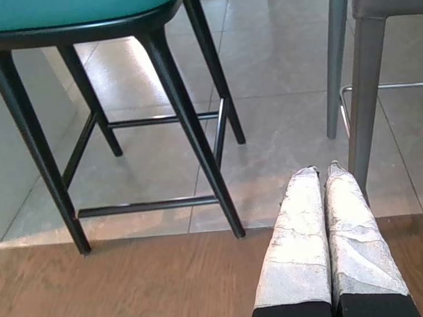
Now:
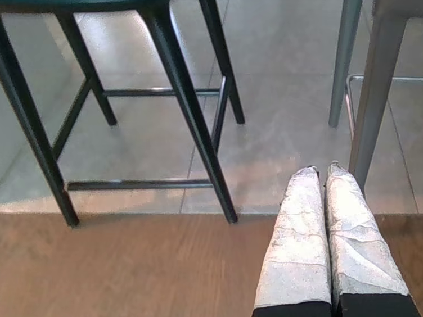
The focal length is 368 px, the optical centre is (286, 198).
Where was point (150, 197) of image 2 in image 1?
[158, 220]
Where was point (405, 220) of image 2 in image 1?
[411, 220]
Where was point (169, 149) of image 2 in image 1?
[174, 173]
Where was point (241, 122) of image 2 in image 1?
[241, 142]
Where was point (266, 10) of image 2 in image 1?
[259, 38]
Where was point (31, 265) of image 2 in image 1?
[46, 294]
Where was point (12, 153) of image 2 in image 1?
[24, 190]
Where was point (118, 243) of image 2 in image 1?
[130, 265]
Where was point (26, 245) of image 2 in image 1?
[41, 275]
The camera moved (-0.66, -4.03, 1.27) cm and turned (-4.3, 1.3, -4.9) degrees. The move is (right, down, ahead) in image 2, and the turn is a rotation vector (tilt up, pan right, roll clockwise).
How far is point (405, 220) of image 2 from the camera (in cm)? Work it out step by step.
Match in image 1: (411, 220)
Lens distortion: small
With the camera's turn undone = (411, 220) rotated by (4.3, -1.3, 4.9) degrees = (400, 202)
Disparity in y = 202 − 220 = -18 px
Pixels from centre = 202 − 198 = 4 px
Depth = (focal length × move down − pixels from centre × move ahead) ÷ disparity = (368 × (-4.03) − 4 × 1.27) ÷ (-18) = (-1483.04 − 5.08) ÷ (-18) = -1488.12 ÷ (-18) = 82.7 cm
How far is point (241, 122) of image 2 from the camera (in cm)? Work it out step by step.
Match in image 1: (241, 142)
Lens distortion: small
With the camera's turn undone = (241, 142) rotated by (4.3, -1.3, 4.9) degrees = (238, 109)
Disparity in y = 109 − 122 = -13 px
Pixels from centre = 109 − 198 = -89 px
Depth = (focal length × move down − pixels from centre × move ahead) ÷ disparity = (368 × (-4.03) − (-89) × 1.27) ÷ (-13) = (-1483.04 − (-113.03)) ÷ (-13) = -1370.01 ÷ (-13) = 105.4 cm
